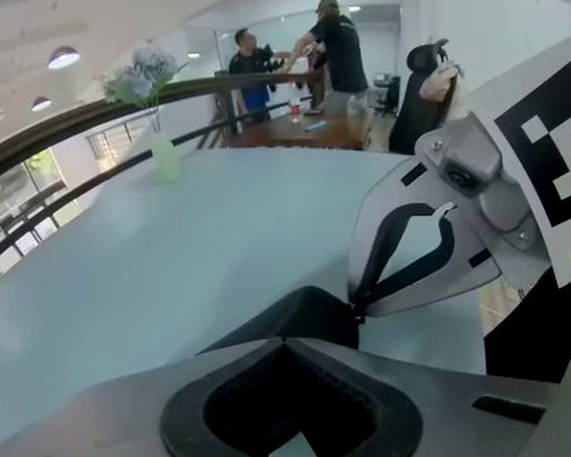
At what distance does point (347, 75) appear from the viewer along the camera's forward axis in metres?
1.44

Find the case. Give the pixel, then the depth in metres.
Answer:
(301, 305), 0.142 metres

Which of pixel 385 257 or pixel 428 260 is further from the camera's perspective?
pixel 385 257

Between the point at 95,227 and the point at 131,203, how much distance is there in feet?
0.31

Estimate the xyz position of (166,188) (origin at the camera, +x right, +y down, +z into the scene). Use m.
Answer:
(-0.277, -0.096, 0.458)

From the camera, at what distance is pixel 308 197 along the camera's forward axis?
1.115ft

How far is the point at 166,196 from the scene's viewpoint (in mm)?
418

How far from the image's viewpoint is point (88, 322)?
0.582 feet

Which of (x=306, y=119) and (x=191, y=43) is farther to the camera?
(x=191, y=43)

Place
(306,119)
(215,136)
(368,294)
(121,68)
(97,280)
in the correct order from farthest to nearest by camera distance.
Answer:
(215,136), (306,119), (121,68), (97,280), (368,294)

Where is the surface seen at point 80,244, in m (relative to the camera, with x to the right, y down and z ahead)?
(-0.387, 0.029, 0.309)

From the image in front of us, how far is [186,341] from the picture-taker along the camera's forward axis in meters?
0.16

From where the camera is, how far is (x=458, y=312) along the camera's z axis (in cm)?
15.5

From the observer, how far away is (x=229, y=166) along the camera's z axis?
0.51 m

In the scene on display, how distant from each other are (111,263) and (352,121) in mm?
1073

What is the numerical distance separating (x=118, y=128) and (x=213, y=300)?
5.42 m

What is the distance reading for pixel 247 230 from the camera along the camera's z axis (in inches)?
11.30

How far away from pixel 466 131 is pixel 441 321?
155mm
